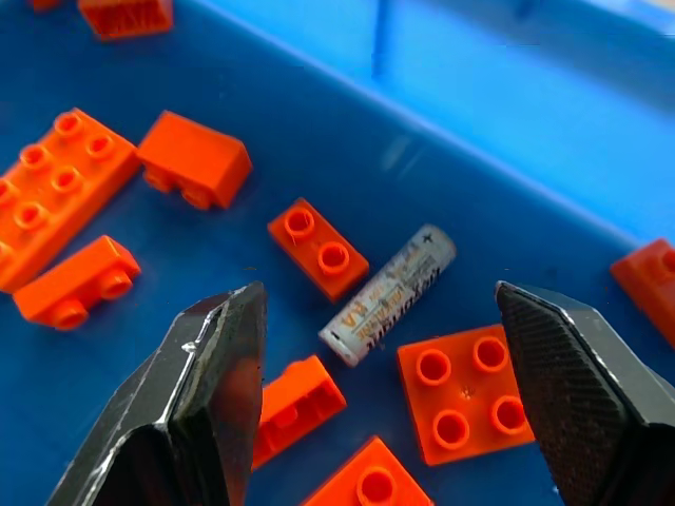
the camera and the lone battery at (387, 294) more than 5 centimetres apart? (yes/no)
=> Yes
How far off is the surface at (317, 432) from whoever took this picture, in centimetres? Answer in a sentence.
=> The camera is separated from the surface at (317, 432) by 11.5 centimetres.
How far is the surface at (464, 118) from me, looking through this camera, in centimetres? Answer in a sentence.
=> In camera coordinates, the surface at (464, 118) has a depth of 14.3 centimetres.
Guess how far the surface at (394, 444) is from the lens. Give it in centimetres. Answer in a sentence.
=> The camera sees the surface at (394, 444) at a depth of 11.4 centimetres.
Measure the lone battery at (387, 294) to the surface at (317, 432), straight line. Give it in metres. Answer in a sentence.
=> A string stretched from the lone battery at (387, 294) to the surface at (317, 432) would measure 0.043 metres.
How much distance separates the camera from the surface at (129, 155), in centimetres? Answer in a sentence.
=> From the lens, the surface at (129, 155) is about 14.2 centimetres away.
